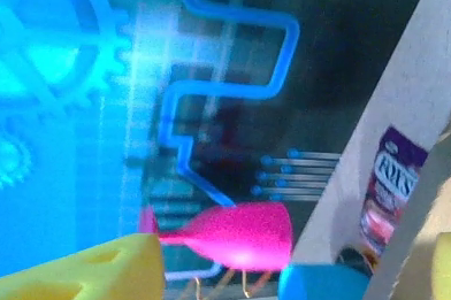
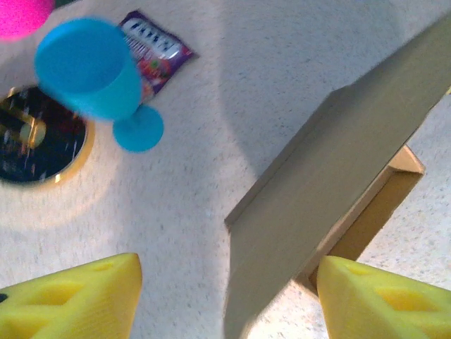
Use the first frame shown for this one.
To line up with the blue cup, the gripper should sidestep right.
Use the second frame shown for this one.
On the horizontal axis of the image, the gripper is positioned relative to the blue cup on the right.
